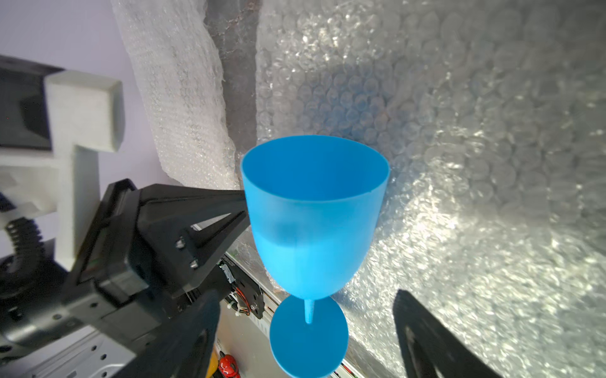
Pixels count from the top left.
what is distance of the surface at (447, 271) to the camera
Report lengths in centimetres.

14.0 cm

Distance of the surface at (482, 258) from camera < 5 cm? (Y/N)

N

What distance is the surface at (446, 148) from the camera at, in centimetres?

11.9 cm

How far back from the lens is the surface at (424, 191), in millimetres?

134 mm

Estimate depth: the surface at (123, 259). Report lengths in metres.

0.104 m

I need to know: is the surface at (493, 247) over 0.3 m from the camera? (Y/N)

N

